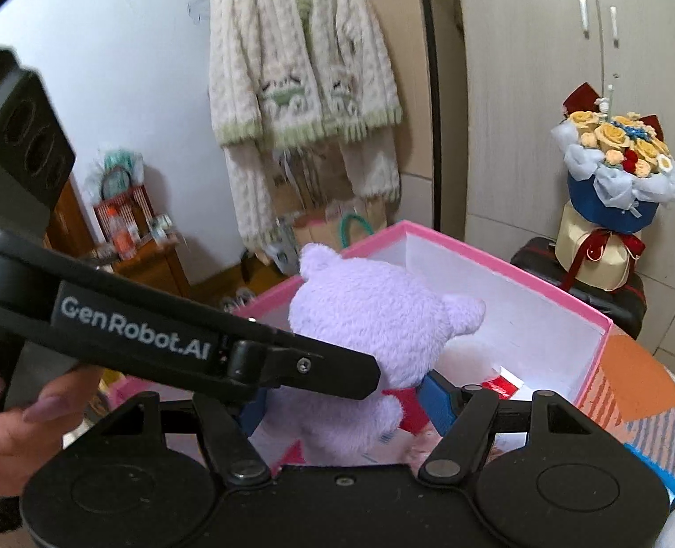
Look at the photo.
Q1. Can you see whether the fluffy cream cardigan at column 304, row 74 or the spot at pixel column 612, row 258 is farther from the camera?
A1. the fluffy cream cardigan at column 304, row 74

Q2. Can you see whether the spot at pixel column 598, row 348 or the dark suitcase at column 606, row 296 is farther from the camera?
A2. the dark suitcase at column 606, row 296

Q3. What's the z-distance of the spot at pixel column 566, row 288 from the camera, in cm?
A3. 57.0 centimetres

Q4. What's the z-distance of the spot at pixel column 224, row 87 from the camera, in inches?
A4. 27.6 inches

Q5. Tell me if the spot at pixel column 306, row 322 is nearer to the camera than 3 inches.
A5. no

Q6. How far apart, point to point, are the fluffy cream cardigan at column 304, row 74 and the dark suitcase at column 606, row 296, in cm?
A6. 89.8 centimetres

